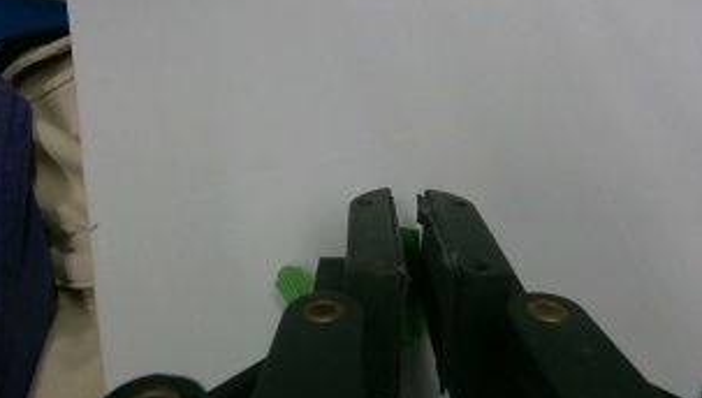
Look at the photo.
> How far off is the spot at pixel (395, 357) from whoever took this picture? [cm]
7.5 cm.
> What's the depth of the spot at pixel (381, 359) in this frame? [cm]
7.7 cm.
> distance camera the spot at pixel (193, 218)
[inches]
4.9 in.
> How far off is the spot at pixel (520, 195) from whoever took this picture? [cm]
11.7 cm.
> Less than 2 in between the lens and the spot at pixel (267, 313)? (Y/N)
N.
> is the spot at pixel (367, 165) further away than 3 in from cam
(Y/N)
Y.
